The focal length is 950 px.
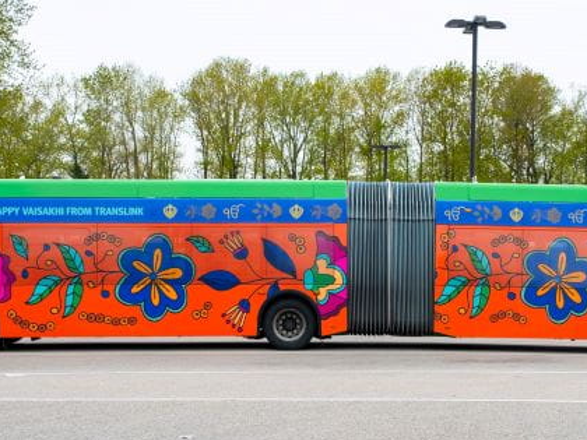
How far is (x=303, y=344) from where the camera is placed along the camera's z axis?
17516 millimetres

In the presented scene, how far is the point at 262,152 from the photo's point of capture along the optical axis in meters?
51.1

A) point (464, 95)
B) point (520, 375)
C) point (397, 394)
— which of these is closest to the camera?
point (397, 394)

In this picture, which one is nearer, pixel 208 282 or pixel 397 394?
pixel 397 394

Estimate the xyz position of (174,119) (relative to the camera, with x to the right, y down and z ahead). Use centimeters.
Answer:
(-650, -548, 5230)

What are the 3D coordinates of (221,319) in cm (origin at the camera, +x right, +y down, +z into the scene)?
(-132, 183, 1746)

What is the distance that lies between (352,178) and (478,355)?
113 ft

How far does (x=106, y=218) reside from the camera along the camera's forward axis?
17722mm

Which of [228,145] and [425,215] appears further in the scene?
[228,145]

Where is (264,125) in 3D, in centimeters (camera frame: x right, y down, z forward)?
(-151, -508, 5115)

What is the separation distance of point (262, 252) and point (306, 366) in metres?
3.99

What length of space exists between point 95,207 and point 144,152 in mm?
35689

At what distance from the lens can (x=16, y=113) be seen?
49.4 meters

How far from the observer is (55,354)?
16.4m

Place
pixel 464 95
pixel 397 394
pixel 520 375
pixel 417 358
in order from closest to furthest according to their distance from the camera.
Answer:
pixel 397 394
pixel 520 375
pixel 417 358
pixel 464 95

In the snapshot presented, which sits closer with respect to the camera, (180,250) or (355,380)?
(355,380)

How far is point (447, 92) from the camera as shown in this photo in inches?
1868

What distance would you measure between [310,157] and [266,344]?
33.0 m

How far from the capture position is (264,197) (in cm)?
1791

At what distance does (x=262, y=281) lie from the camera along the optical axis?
17.6 meters

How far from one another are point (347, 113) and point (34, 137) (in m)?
16.6

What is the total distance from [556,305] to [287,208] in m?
5.36

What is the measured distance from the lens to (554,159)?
46.4 metres
